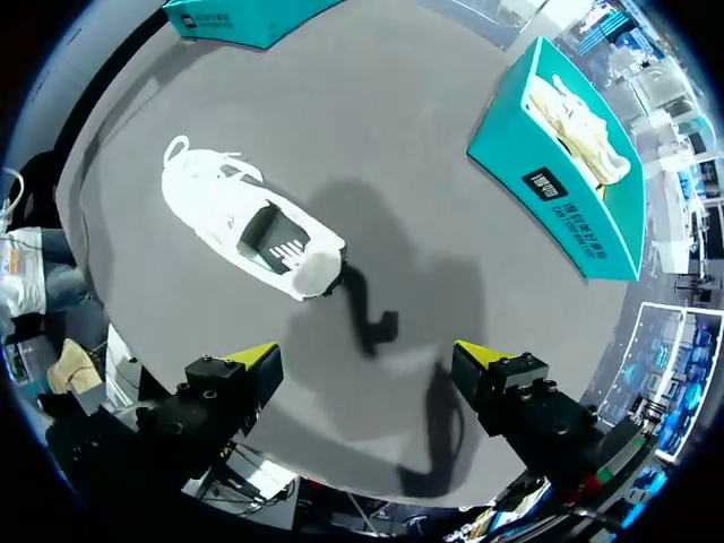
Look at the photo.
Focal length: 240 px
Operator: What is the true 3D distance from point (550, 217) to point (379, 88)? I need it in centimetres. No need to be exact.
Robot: 34 centimetres.
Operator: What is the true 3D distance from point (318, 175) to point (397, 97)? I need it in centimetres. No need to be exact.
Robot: 18 centimetres.
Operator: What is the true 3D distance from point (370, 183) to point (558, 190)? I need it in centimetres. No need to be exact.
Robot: 26 centimetres.
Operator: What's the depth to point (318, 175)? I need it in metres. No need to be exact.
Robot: 0.30 metres.
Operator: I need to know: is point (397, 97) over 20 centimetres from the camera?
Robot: Yes.
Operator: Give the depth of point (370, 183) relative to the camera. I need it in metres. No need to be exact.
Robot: 0.30 metres.
